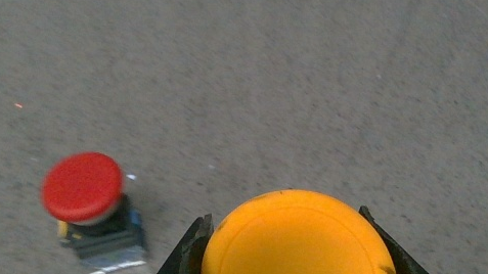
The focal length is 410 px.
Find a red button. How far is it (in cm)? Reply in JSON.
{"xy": [82, 187], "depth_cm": 18.9}
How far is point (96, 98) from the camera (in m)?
0.337
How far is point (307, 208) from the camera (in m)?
0.080
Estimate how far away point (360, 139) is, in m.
0.315
